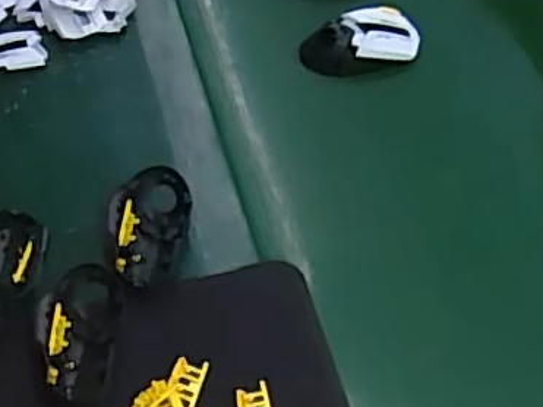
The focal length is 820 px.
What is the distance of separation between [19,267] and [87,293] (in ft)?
0.223

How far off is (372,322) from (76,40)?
456 mm

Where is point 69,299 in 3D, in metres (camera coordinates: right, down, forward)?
(-0.177, 0.084, 0.699)

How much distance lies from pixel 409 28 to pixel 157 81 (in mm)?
280

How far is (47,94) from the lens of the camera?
0.876 meters

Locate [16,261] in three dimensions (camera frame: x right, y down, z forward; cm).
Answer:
(-23.2, 5.3, 72.0)

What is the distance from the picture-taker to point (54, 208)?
78.6 centimetres

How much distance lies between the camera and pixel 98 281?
718mm

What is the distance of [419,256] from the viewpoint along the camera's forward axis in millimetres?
755

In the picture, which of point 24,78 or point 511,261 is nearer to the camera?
point 511,261

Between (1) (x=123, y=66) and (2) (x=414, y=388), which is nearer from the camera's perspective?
(2) (x=414, y=388)

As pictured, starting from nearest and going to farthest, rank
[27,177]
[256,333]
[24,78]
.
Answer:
[256,333], [27,177], [24,78]

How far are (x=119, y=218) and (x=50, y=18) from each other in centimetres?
30.5

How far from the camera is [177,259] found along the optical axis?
0.744m

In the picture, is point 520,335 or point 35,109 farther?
point 35,109

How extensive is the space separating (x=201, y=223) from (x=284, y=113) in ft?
0.552

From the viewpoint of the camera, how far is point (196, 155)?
0.835 metres

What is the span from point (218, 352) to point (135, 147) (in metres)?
0.247

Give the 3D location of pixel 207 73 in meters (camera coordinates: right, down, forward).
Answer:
(-0.072, -0.143, 0.905)

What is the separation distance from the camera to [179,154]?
83.0cm

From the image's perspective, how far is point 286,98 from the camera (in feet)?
2.911

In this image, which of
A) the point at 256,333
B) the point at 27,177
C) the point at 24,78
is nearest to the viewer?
the point at 256,333

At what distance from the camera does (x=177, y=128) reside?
0.852 metres
